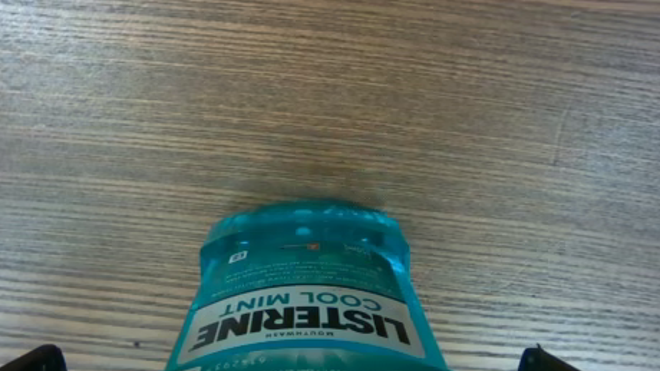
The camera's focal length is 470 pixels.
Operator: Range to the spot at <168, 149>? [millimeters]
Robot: 185 mm
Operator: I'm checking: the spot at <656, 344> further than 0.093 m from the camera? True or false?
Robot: True
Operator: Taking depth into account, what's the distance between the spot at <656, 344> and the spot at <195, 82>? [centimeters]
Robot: 23.4 cm
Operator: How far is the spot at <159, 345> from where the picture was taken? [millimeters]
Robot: 209 mm
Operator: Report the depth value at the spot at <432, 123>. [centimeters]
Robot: 18.8 cm
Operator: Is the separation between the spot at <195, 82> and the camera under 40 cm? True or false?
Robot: True
